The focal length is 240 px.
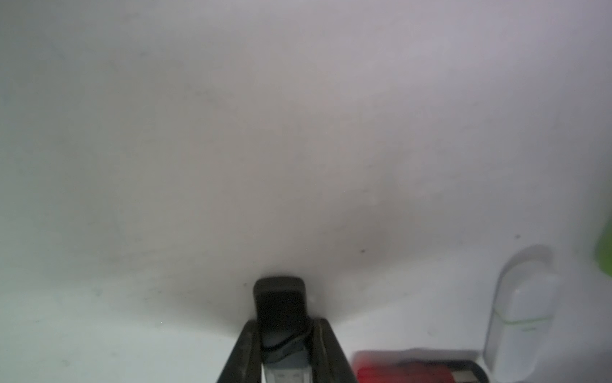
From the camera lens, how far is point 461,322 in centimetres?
10.0

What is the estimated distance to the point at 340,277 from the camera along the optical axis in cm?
8.5

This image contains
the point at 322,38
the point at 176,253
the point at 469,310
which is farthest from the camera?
the point at 469,310

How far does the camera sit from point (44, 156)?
59 millimetres

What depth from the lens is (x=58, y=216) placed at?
66mm

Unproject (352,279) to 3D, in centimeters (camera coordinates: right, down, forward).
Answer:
(1.6, 2.9, 8.6)

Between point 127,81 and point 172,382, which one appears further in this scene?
point 172,382

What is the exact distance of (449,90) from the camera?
0.198 feet

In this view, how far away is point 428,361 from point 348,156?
99mm

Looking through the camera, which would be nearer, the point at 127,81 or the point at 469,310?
the point at 127,81

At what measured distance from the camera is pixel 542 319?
9.0cm

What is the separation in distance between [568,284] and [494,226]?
0.044 meters

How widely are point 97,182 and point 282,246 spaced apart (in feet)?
0.180

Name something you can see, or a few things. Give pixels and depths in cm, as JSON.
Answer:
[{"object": "black usb flash drive", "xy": [280, 302], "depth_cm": 7.9}]

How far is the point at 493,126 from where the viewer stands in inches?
2.56

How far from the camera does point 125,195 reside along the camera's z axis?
65 mm

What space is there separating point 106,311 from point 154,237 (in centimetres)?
3.9

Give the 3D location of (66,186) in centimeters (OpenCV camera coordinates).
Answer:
(-6.6, -0.1, 6.3)
